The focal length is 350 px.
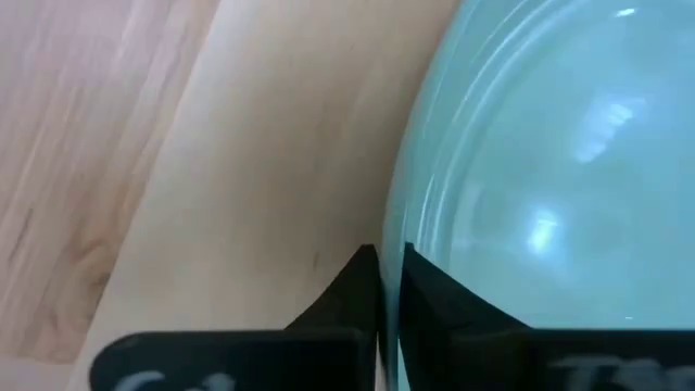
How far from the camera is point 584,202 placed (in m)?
0.133

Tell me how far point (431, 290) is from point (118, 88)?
0.090 meters

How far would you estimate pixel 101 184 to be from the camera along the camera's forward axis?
92mm

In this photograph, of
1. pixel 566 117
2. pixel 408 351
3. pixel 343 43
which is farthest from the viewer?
pixel 566 117

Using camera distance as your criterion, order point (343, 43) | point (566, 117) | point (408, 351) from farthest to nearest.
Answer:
point (566, 117) > point (343, 43) > point (408, 351)

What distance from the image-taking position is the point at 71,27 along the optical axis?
8.2 cm

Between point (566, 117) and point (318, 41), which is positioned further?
point (566, 117)

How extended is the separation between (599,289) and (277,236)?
0.132 metres

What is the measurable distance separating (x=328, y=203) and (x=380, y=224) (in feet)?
0.064

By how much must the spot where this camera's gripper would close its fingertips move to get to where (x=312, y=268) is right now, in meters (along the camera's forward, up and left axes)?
(0.005, -0.003, 0.023)

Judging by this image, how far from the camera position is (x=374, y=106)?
0.108 meters

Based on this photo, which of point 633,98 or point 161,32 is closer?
point 161,32

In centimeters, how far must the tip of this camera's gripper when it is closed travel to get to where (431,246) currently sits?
1.8

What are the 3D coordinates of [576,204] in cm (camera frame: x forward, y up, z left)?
(13.2, -0.2, -8.5)

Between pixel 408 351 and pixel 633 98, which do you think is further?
pixel 633 98

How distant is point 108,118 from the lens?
89mm

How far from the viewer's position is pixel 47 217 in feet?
0.295

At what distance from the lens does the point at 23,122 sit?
0.084 m

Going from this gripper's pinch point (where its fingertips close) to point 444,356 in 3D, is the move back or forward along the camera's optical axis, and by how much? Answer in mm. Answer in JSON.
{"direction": "back", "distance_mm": 51}

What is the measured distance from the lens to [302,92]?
0.332 feet

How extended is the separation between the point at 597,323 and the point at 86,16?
20.2 centimetres

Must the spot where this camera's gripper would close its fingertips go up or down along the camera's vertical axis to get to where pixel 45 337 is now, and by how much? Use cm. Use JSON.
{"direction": "down", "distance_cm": 1.9}

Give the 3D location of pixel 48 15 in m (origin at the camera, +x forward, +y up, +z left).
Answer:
(0.081, 0.043, 0.070)

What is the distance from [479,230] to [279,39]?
0.089 m

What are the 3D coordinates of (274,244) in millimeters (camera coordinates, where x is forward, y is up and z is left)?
(109, -14, 24)

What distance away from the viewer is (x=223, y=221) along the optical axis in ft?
0.338
